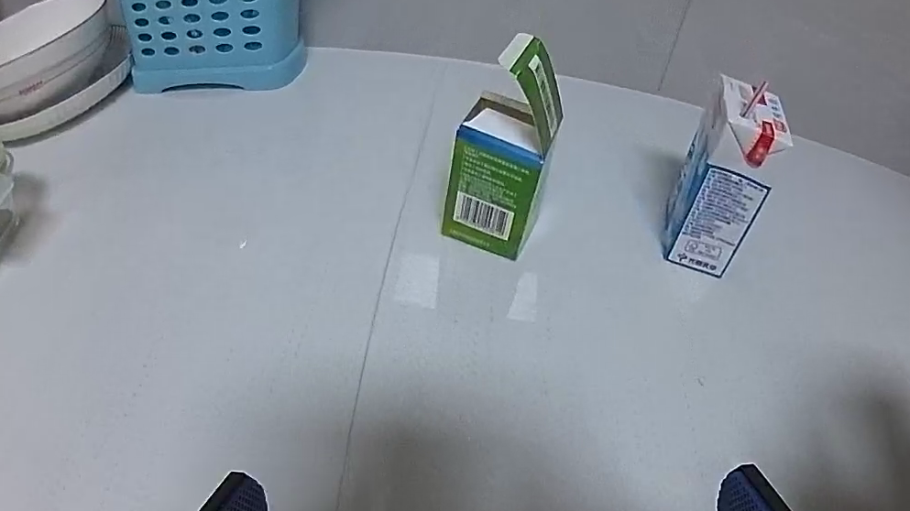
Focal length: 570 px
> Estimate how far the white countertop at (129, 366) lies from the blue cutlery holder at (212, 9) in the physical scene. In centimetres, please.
28.2 cm.
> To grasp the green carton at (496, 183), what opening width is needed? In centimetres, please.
4.9 cm.
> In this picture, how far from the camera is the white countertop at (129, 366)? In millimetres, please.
243 mm.
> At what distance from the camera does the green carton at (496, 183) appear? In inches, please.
11.1 in.
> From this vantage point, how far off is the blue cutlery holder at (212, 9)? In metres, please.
0.344 m.
